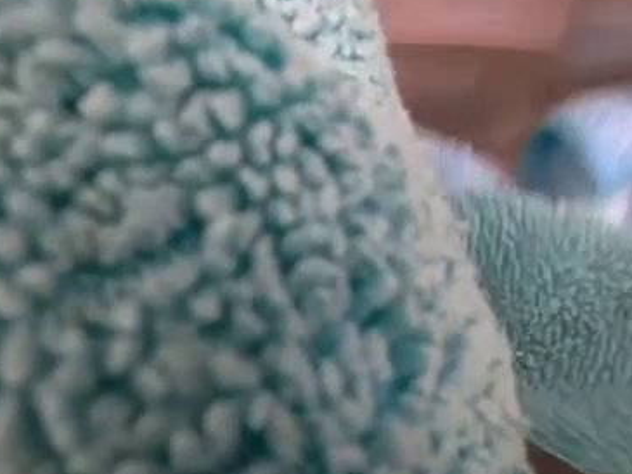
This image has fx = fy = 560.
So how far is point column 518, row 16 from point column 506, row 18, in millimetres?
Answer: Around 5 mm.
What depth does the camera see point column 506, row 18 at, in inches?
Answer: Around 8.3 in.
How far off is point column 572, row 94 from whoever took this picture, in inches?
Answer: Around 8.4 in.
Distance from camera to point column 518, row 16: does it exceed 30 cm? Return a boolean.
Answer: False
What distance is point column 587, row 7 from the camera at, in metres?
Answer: Around 0.213 m.
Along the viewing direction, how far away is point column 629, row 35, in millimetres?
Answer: Around 213 mm.
